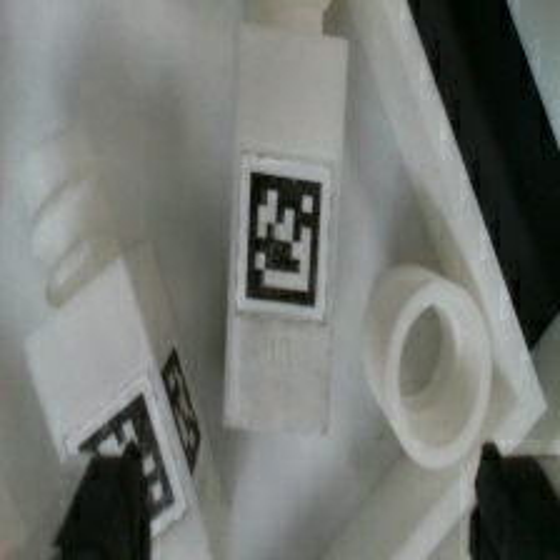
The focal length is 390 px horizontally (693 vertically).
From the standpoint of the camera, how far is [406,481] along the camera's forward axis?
0.462ft

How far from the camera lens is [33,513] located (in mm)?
141

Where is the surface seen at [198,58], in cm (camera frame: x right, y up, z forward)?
(-2.9, 4.2, 13.5)

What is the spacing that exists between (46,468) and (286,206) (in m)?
0.10

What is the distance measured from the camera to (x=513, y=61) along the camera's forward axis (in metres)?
0.15

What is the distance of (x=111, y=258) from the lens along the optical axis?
0.11m

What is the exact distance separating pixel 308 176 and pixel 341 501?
0.249ft

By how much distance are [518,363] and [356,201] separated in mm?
59

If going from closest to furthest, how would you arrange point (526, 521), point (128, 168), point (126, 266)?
1. point (526, 521)
2. point (126, 266)
3. point (128, 168)

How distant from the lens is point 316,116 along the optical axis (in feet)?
0.36

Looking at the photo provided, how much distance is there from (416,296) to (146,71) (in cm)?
9.8

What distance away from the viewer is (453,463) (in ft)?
0.42

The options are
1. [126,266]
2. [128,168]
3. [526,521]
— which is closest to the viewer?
[526,521]

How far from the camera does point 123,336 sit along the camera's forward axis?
0.11m

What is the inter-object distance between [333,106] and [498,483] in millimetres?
65

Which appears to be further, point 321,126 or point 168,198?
point 168,198

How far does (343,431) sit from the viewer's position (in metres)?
0.15

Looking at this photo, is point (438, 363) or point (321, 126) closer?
point (321, 126)

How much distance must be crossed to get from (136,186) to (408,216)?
97 millimetres

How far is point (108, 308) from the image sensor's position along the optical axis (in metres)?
0.11

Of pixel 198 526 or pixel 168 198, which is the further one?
pixel 168 198

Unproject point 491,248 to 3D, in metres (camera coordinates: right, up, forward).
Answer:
(0.062, 0.005, 0.119)

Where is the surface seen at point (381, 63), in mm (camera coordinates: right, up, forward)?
(32, 39, 131)
